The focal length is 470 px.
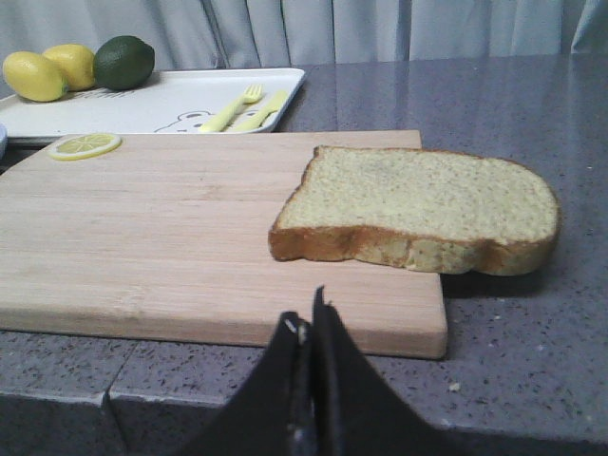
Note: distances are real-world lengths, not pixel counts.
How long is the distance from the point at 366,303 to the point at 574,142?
29.2 cm

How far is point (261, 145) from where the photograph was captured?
1.279ft

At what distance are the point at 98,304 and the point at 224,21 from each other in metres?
0.609

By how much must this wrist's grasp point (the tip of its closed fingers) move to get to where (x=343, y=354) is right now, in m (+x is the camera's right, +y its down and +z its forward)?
(0.005, -0.006, -0.027)

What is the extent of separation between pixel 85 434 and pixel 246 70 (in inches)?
21.73

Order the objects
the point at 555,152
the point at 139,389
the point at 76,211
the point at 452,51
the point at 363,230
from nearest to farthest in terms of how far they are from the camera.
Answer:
1. the point at 139,389
2. the point at 363,230
3. the point at 76,211
4. the point at 555,152
5. the point at 452,51

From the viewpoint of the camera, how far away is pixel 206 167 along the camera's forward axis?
358 millimetres

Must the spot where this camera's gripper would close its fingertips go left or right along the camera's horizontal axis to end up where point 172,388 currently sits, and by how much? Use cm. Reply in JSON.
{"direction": "left", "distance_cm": 5.6}

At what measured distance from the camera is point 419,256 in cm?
22.4

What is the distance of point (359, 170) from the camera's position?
292 millimetres

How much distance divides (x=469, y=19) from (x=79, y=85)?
56.0 centimetres

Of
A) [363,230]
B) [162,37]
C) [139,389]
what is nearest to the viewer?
[139,389]

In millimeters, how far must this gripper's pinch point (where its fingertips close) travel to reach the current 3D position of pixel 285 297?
101

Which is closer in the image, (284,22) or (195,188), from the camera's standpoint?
(195,188)

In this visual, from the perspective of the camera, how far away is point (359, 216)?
240 millimetres

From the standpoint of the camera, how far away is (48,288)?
0.237 meters

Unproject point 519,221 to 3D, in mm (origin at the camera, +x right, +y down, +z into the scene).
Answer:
(108, 2, 233)

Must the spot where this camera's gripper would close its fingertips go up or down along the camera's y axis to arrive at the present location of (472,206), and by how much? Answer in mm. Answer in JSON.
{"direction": "up", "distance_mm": 37}

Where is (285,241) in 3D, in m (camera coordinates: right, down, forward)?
(-0.008, 0.013, 0.237)

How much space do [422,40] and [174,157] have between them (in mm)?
477

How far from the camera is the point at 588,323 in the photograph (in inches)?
8.37

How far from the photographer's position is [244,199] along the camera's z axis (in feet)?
1.005

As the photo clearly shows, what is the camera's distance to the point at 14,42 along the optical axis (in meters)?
0.802

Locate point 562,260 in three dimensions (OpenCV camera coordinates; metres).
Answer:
(0.142, 0.024, 0.256)

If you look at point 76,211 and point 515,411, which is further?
point 76,211

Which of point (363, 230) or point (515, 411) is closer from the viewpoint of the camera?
point (515, 411)

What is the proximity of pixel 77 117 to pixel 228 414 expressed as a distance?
1.859 ft
